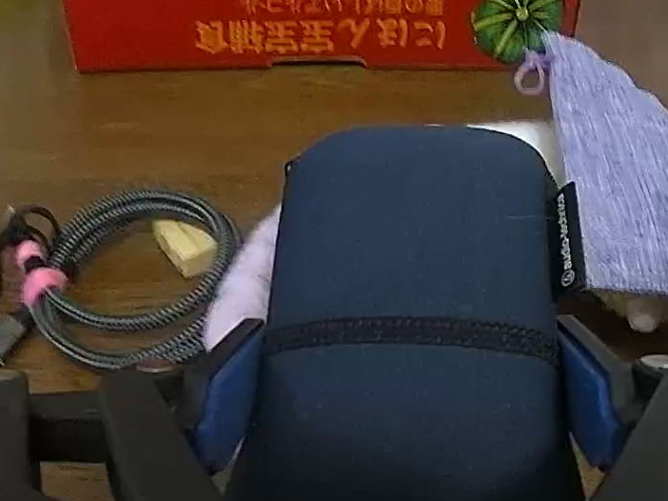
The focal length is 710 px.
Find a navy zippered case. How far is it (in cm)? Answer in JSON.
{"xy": [414, 284], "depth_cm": 13.7}
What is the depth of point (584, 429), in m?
0.112
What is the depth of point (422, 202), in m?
0.153
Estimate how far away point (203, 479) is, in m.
0.070
